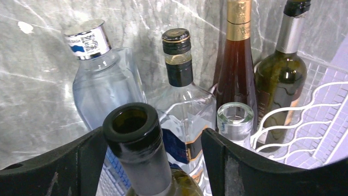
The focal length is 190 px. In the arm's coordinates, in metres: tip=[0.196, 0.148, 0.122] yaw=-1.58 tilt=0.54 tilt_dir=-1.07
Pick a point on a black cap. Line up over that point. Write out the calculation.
Black cap: at (179, 73)
Spot straight below the gripper: (134, 101)
Offset right in the picture ≈ 0.057 m
Offset up in the picture ≈ 0.011 m
Picture right, in the arm's axes = (cos(yaw), sin(yaw)) = (cos(-1.58), sin(-1.58)) = (-0.009, -1.000)
Picture up, in the arm's axes = (-sin(yaw), cos(yaw)) = (1.000, -0.009)
Move = offset right × picture right + offset up × picture up = 0.057 × (-0.009, -1.000) + 0.011 × (1.000, -0.009) = (0.010, -0.057) m
Target = tip + move = (0.196, 0.148) + (0.010, -0.057) = (0.206, 0.091) m
Distance to move = √(0.010² + (-0.057)²) = 0.058 m
Lined up already (within 0.02 m)? 0.058 ≥ 0.02, so no
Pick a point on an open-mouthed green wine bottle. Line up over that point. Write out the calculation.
Open-mouthed green wine bottle: at (141, 156)
Spot straight below the gripper: (134, 101)
Offset right in the picture ≈ -0.025 m, ignoring height (the point only appears right of the landing spot because of the viewpoint)
Offset up in the picture ≈ 0.025 m, ignoring height (the point only appears below the landing spot because of the viewpoint)
Picture right, in the arm's axes = (cos(yaw), sin(yaw)) = (cos(-1.58), sin(-1.58)) = (-0.009, -1.000)
Picture up, in the arm's axes = (-sin(yaw), cos(yaw)) = (1.000, -0.009)
Move = offset right × picture right + offset up × picture up = -0.025 × (-0.009, -1.000) + 0.025 × (1.000, -0.009) = (0.025, 0.025) m
Target = tip + move = (0.196, 0.148) + (0.025, 0.025) = (0.221, 0.173) m
Distance to move = √(0.025² + 0.025²) = 0.035 m
Lined up already (within 0.02 m)? 0.035 ≥ 0.02, so no
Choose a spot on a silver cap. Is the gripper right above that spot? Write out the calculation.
Silver cap: at (89, 42)
Spot straight below the gripper: (134, 101)
Offset right in the picture ≈ -0.027 m
Offset up in the picture ≈ 0.056 m
Picture right, in the arm's axes = (cos(yaw), sin(yaw)) = (cos(-1.58), sin(-1.58)) = (-0.009, -1.000)
Picture up, in the arm's axes = (-sin(yaw), cos(yaw)) = (1.000, -0.009)
Move = offset right × picture right + offset up × picture up = -0.027 × (-0.009, -1.000) + 0.056 × (1.000, -0.009) = (0.056, 0.026) m
Target = tip + move = (0.196, 0.148) + (0.056, 0.026) = (0.252, 0.174) m
Distance to move = √(0.056² + 0.026²) = 0.062 m
Lined up (within 0.02 m)? 0.062 ≥ 0.02, so no
